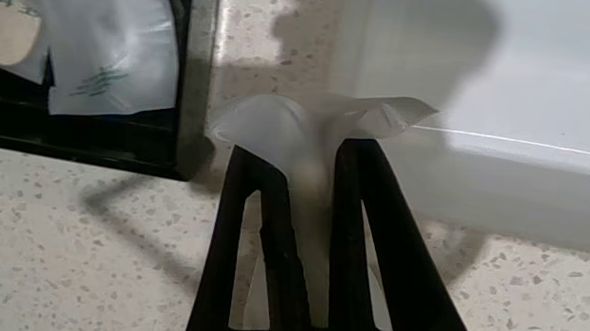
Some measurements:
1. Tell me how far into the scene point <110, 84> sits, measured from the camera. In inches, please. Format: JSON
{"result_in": 9.0}
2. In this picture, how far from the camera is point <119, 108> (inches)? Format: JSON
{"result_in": 9.1}
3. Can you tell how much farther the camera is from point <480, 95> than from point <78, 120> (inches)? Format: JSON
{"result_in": 5.1}
